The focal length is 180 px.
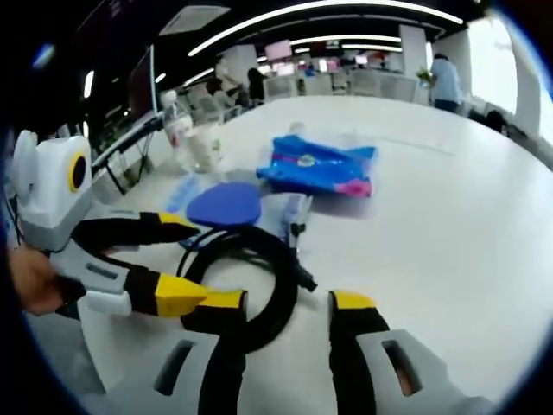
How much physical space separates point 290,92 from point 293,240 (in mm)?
3002

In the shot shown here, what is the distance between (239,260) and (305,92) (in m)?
4.718

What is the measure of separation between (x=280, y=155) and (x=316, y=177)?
0.065 metres

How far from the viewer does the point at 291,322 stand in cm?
11.4

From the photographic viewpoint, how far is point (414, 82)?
3.211 feet

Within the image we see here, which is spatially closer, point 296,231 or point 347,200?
point 296,231

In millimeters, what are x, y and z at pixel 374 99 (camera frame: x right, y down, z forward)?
(401, -496, 640)

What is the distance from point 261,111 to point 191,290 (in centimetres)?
77.6

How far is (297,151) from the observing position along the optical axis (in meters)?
0.223

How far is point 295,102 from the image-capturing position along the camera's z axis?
0.733 meters

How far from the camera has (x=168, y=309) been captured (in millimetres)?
72

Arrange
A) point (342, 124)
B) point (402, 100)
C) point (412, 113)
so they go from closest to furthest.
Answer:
point (342, 124) → point (412, 113) → point (402, 100)

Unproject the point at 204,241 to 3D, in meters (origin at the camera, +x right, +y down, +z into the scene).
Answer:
(-0.087, 0.033, 0.181)

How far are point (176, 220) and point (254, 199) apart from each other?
9.7 centimetres

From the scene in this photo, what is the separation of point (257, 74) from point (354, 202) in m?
2.685

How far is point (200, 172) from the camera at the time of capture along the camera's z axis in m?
0.327

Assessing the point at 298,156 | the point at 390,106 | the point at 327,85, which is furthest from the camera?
the point at 327,85

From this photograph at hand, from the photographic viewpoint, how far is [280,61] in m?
2.559

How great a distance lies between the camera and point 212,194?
23.3 cm

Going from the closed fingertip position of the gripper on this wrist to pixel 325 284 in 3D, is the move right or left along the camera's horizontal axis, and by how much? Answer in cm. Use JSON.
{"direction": "right", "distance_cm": 2.0}

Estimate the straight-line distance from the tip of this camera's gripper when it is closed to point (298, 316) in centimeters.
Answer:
2.4

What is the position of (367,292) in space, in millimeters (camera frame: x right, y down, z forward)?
(62, 62, 119)

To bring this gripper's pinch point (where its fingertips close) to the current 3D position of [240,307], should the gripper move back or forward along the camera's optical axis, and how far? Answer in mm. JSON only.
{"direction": "back", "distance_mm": 48}

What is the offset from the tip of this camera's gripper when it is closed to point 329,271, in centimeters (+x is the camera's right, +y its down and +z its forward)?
(2.5, -0.6, 1.2)

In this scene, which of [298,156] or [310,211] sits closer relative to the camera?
[310,211]

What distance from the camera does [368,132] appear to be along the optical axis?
33.8 cm

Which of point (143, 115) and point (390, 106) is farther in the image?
point (390, 106)
